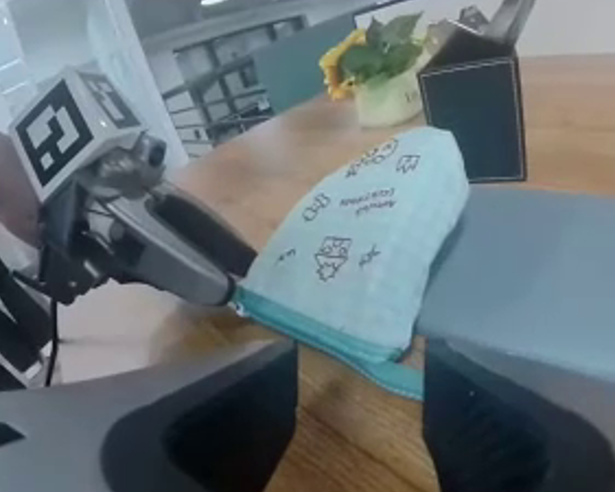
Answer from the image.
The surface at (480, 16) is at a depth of 8.5 inches.
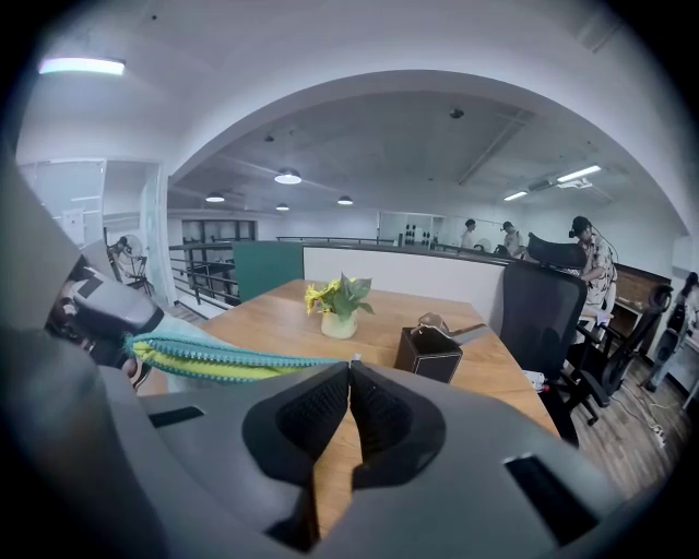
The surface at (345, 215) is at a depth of 210.5 inches.
